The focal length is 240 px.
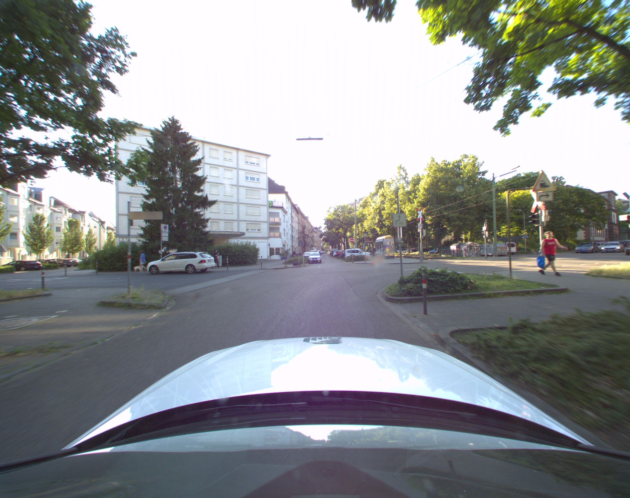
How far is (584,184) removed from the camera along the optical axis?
133 ft

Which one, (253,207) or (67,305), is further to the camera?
(253,207)

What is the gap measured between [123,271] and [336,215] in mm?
38056

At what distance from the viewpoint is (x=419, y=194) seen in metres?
37.9

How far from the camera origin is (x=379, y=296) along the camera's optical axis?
292 inches

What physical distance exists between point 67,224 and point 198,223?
6039cm

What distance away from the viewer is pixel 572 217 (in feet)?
142

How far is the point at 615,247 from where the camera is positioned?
108 ft

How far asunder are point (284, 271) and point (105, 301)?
11015 millimetres

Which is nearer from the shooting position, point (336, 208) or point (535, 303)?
point (535, 303)

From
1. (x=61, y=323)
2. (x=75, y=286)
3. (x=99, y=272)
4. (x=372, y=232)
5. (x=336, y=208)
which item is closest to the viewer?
(x=61, y=323)

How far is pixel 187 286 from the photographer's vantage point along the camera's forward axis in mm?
10837

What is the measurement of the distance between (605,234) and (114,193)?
374 ft

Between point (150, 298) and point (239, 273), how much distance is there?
28.6 feet

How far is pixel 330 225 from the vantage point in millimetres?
50538

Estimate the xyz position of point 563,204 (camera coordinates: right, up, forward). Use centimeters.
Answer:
(4158, 722, 4021)

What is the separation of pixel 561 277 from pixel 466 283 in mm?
5237

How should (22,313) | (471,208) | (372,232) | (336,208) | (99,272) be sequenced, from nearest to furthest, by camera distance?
1. (22,313)
2. (99,272)
3. (471,208)
4. (336,208)
5. (372,232)

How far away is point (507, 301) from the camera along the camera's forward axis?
5.87m

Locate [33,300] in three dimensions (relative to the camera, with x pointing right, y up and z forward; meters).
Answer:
(-9.19, -1.67, 7.59)

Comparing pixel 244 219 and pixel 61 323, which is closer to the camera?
pixel 61 323

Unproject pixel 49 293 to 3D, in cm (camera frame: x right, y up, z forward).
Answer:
(-967, -162, 846)

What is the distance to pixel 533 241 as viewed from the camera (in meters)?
38.1
